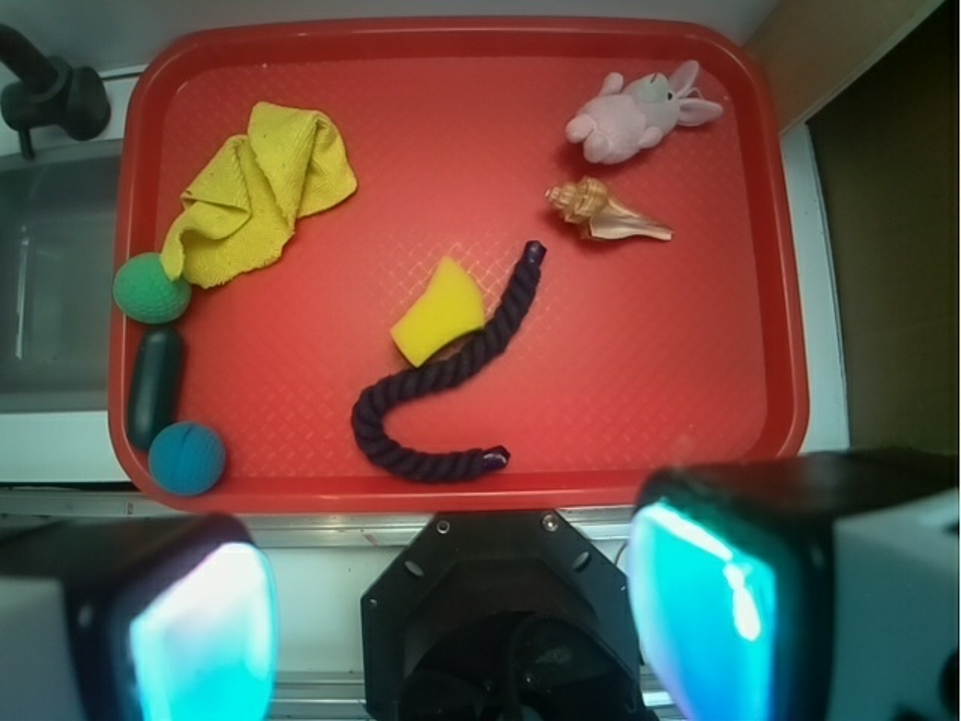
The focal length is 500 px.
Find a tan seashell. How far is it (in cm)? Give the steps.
Position in the image: (586, 203)
Endpoints: (593, 237), (618, 200)
Apparent span = sqrt((618 - 593)^2 + (237 - 200)^2) = 45 px
Actual span: about 2.6 cm
Depth = focal length * actual span / apparent span = 500 * 2.6 / 45 = 28.9 cm
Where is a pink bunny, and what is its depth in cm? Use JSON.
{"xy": [625, 120], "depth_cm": 26.7}
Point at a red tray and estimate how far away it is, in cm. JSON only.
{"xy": [655, 353], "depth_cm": 28.1}
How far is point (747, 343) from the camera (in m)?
0.283
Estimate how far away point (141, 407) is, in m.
0.256
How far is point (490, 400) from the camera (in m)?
0.277
